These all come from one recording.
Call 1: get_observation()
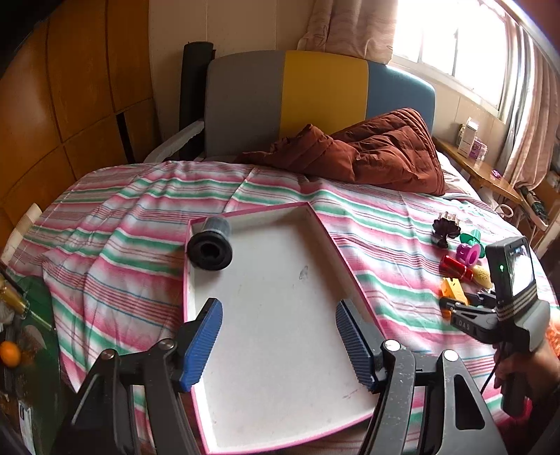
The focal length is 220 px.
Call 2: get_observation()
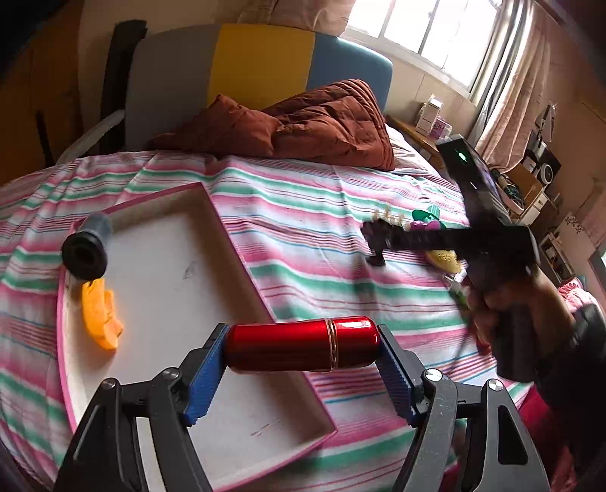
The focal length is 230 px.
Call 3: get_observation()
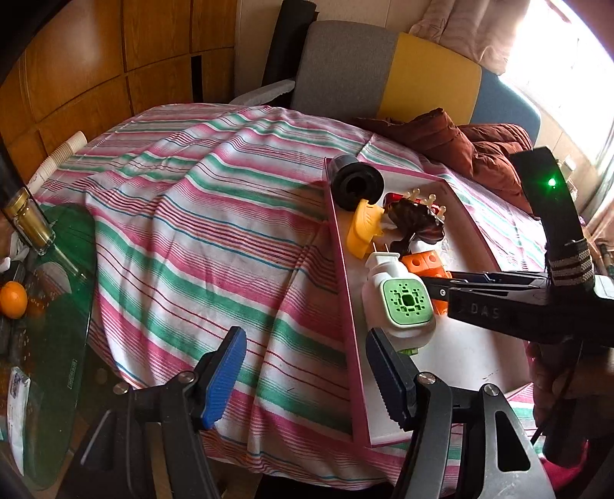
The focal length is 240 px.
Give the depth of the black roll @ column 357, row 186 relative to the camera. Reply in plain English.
24.3 cm or so.
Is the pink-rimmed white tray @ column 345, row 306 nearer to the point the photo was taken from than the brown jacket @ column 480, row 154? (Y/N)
Y
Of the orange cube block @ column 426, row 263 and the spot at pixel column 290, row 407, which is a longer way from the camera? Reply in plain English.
Farther: the orange cube block @ column 426, row 263
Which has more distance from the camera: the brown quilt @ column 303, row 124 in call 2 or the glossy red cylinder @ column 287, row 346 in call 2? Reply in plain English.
The brown quilt.
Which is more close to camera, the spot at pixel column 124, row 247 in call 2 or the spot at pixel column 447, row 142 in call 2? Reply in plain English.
The spot at pixel column 447, row 142 in call 2 is nearer the lens.
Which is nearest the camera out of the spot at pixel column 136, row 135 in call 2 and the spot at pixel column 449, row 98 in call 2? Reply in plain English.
The spot at pixel column 136, row 135 in call 2 is nearer the lens.
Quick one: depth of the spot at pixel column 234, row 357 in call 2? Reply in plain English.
Its depth is about 9.4 cm.
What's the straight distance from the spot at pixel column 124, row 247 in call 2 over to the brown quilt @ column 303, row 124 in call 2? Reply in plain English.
approx 38.3 cm
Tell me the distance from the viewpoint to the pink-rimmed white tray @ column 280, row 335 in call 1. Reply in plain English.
Roughly 21.9 cm from the viewpoint.
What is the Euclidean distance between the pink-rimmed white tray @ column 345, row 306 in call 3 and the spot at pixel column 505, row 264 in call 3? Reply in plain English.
Straight line: 28.5 cm.
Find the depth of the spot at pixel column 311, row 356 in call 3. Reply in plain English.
Roughly 16.6 cm.
